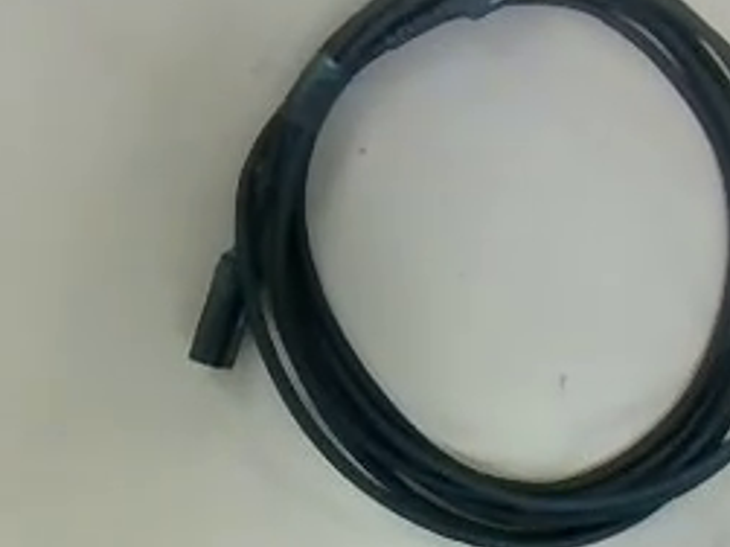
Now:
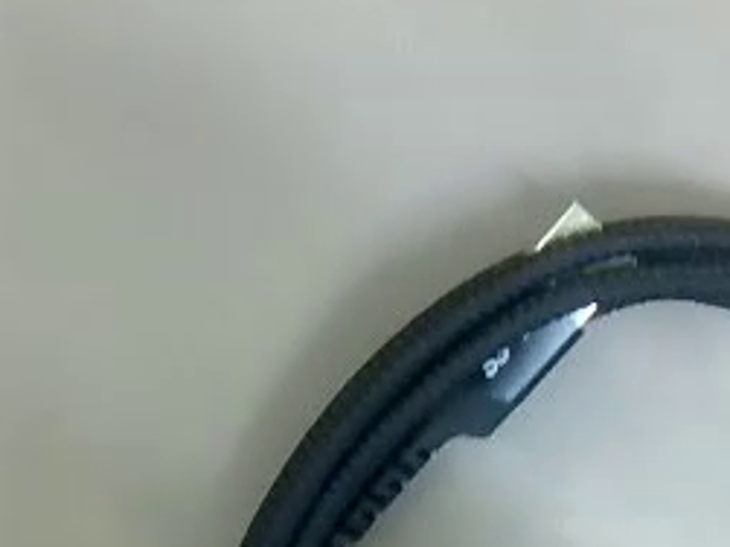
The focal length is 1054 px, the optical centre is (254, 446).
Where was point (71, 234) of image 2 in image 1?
out of view
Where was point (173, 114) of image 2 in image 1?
out of view
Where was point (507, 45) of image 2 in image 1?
out of view
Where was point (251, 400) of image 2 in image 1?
out of view
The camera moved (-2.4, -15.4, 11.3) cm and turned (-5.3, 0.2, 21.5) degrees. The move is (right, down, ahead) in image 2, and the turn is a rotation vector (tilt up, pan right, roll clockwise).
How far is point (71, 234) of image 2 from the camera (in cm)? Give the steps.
Match in image 1: out of view, so can't triangulate
Estimated depth ≈ 14.7 cm
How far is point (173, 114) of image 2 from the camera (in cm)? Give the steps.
Match in image 1: out of view, so can't triangulate
Estimated depth ≈ 14.3 cm
